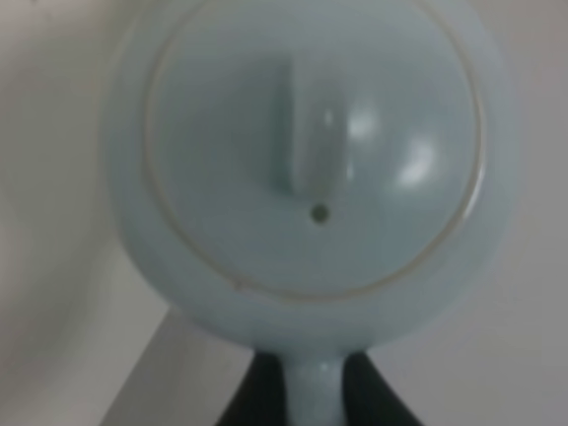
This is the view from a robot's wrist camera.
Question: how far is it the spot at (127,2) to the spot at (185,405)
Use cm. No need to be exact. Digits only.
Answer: 21

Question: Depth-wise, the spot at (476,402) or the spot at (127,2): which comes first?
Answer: spot at (127,2)

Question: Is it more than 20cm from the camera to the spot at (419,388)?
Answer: Yes.

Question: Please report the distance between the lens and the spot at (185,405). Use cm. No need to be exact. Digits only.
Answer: 31

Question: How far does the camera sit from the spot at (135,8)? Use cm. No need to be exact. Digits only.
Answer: 18

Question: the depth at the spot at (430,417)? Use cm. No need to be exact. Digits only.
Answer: 32

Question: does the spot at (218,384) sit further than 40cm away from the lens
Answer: No.

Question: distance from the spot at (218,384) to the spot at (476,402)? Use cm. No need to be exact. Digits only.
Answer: 13

